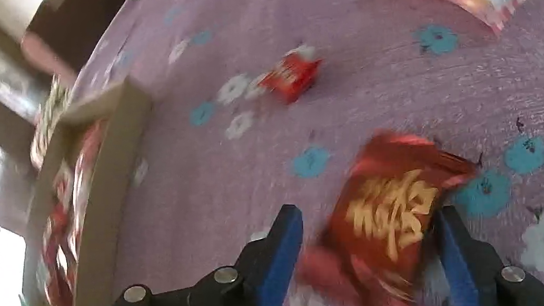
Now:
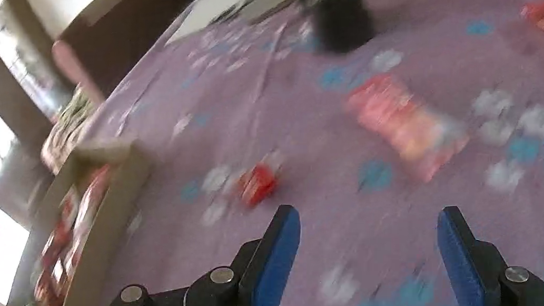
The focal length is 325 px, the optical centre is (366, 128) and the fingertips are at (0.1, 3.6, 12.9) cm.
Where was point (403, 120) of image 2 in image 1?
out of view
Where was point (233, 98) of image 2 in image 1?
[235, 8]
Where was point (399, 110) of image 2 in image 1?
out of view
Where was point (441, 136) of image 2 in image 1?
out of view
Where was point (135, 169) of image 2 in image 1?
[131, 112]
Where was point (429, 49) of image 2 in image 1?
out of view
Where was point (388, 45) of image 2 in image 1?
out of view
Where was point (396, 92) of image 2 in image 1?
out of view
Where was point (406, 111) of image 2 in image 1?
out of view
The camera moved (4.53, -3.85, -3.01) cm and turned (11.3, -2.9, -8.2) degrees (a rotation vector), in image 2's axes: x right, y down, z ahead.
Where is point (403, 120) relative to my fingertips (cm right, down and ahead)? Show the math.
In image 1: out of view, so can't triangulate
Estimated depth ≈ 20.9 cm
Right of the camera = (x − centre x) × depth / focal length = (403 − 366) × 20.9 / 325 = 2.4 cm
Down from the camera = (y − centre y) × depth / focal length = (120 − 128) × 20.9 / 325 = -0.5 cm
Offset = (right, down, depth) − fingertips = (2.4, -0.5, 20.9) − (0.1, 3.6, 12.9) = (2.3, -4.1, 8.0) cm
Would the fingertips close on that exact spot? no
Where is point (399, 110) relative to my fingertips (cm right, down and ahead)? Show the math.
In image 1: out of view, so can't triangulate
Estimated depth ≈ 21.6 cm
Right of the camera = (x − centre x) × depth / focal length = (399 − 366) × 21.6 / 325 = 2.2 cm
Down from the camera = (y − centre y) × depth / focal length = (110 − 128) × 21.6 / 325 = -1.2 cm
Offset = (right, down, depth) − fingertips = (2.2, -1.2, 21.6) − (0.1, 3.6, 12.9) = (2.1, -4.8, 8.7) cm
Would the fingertips close on that exact spot? no
